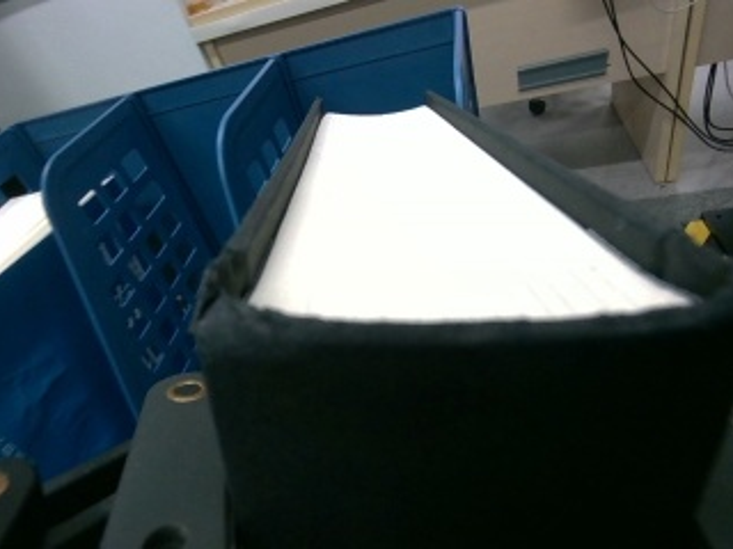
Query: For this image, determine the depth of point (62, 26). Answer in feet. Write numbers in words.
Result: Four feet
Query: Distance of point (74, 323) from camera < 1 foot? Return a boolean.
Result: True
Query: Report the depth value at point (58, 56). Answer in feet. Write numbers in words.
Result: Five feet
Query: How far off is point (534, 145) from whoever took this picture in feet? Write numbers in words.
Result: Six feet
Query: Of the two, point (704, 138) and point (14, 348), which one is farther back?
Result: Point (704, 138)
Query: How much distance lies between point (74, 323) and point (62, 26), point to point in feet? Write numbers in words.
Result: Five feet
